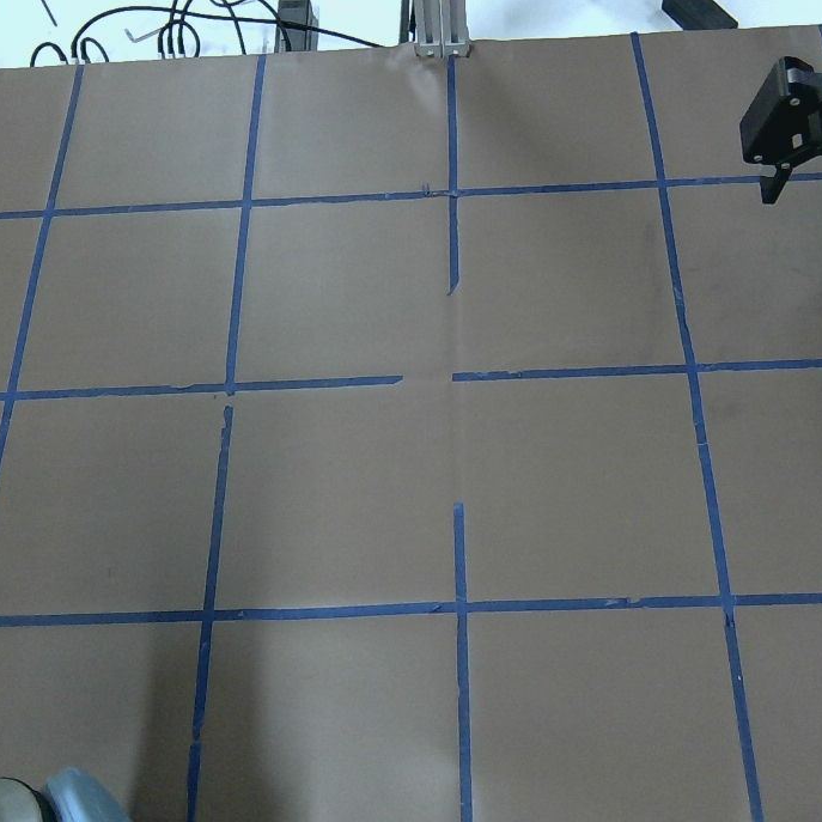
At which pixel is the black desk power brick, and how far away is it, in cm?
(683, 1), 116.6 cm
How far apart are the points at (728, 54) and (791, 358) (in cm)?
42.2
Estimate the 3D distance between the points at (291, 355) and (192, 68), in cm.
45.3
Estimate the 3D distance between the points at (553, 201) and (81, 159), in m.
0.582
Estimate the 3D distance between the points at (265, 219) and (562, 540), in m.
0.506
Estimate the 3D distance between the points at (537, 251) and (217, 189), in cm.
39.2
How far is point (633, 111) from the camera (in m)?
1.018
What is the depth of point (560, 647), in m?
0.768
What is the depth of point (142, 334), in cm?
93.1
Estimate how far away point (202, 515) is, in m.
0.834
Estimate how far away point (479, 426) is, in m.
0.862
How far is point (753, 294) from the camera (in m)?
0.906
